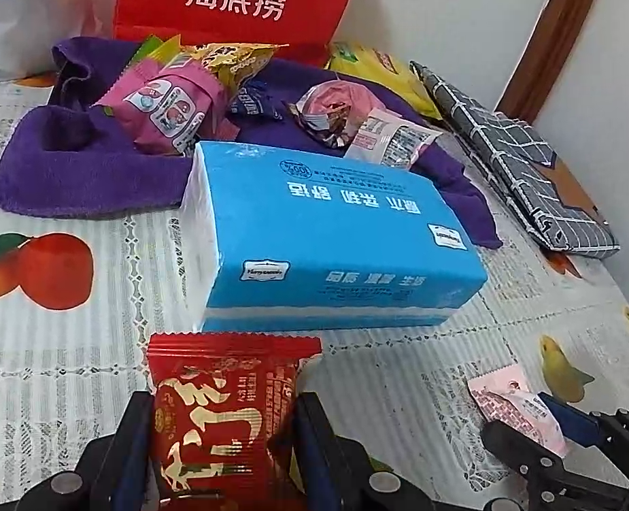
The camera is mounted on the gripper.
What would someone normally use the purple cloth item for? It looks like a towel, which is normally used for drying things.
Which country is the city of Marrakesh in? Morocco
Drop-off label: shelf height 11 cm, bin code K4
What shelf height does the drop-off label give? The label gives a shelf height of 11 cm.
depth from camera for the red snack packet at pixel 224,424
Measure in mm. 97 mm
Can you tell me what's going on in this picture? A gripper holds a red packet over a fruit-patterned tablecloth, with a blue pack, a purple towel, colourful snack packets and a checked cloth item nearby.
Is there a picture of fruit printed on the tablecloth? Yes, the tablecloth has fruit printed on it.
